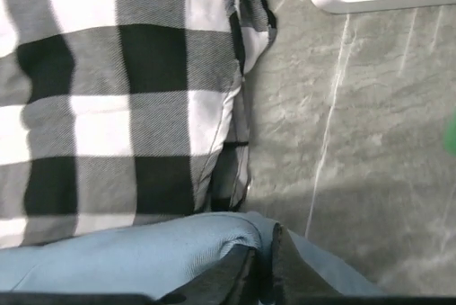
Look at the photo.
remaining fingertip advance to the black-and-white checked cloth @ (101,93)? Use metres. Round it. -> Still 0.11 m.
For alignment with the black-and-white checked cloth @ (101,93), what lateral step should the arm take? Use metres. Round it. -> Close to 0.11 m left.
